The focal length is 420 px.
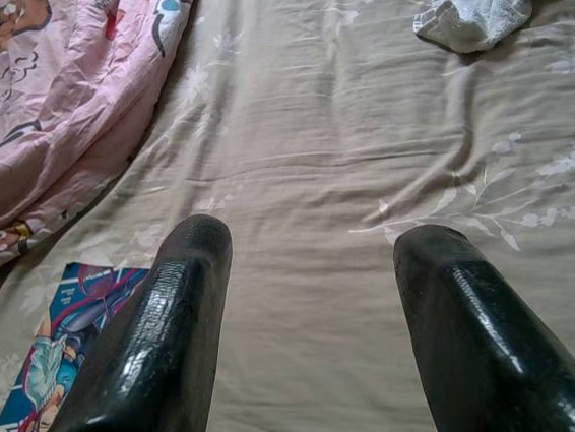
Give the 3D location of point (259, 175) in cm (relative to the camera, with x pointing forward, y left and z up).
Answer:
(48.9, 3.4, 4.8)

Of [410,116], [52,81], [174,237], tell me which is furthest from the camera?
[52,81]

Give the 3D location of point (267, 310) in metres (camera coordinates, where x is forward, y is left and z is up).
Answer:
(0.399, 0.020, -0.092)

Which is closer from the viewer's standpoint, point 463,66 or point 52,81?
point 463,66

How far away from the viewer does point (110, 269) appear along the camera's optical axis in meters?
0.47

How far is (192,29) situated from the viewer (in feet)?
2.18

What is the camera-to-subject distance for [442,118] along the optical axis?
46.3cm

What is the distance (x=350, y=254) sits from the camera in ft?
1.34

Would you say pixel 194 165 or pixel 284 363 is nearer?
pixel 284 363

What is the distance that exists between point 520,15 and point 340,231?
1.142 ft

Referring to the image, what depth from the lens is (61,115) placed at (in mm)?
601

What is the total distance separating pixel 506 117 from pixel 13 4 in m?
0.98

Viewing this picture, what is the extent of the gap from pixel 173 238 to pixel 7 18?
1.02 meters

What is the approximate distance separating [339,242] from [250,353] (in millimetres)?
139

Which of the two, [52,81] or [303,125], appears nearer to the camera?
[303,125]

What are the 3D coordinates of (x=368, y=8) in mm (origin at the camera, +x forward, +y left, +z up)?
(585, -115, 297)

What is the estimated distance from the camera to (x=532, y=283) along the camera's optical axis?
0.35 meters

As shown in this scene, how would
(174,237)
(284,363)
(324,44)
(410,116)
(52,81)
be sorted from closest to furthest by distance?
(174,237) → (284,363) → (410,116) → (324,44) → (52,81)

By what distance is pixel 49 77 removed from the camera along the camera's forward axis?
0.67 m

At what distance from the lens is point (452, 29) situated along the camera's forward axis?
49.6 centimetres

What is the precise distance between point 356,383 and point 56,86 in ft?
1.96

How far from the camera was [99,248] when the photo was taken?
1.625 ft

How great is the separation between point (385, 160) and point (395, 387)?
23.7cm
